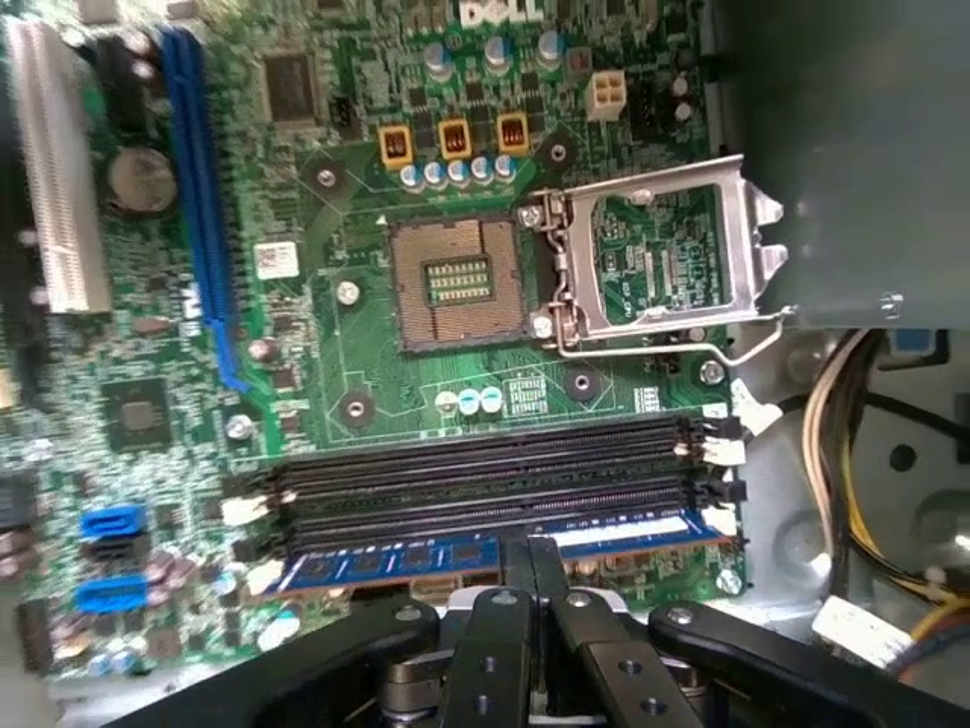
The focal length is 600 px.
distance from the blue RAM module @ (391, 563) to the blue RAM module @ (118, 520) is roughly 93 mm
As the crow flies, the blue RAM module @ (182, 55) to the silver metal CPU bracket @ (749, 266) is 180 mm.
